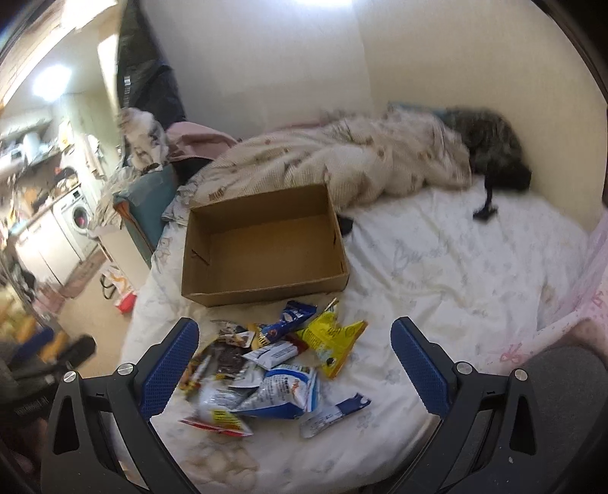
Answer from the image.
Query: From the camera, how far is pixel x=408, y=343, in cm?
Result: 9.0 cm
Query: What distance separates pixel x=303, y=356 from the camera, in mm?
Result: 323 mm
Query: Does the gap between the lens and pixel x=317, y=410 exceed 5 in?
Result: yes
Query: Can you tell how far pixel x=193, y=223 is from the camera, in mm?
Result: 440 mm
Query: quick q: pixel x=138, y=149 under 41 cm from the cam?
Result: no
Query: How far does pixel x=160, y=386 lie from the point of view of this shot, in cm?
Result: 6.8 cm
